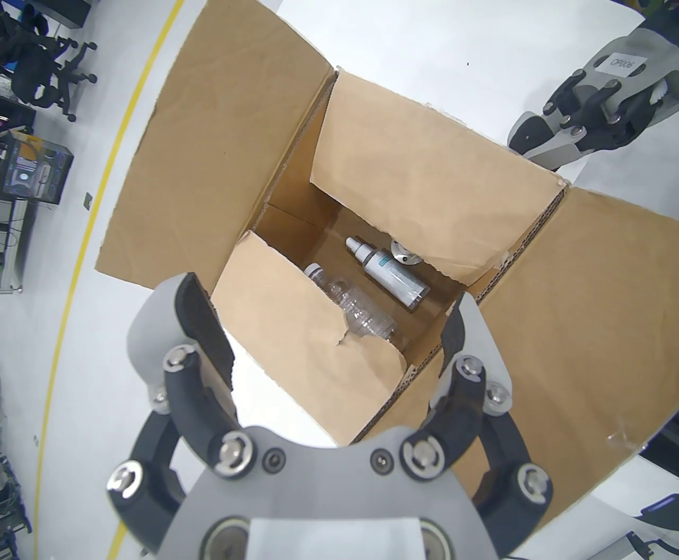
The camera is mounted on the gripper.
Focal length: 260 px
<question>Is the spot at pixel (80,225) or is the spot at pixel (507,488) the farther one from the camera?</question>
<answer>spot at pixel (80,225)</answer>
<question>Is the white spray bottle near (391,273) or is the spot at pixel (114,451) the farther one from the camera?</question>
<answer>spot at pixel (114,451)</answer>
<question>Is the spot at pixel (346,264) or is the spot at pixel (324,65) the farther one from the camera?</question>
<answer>spot at pixel (346,264)</answer>
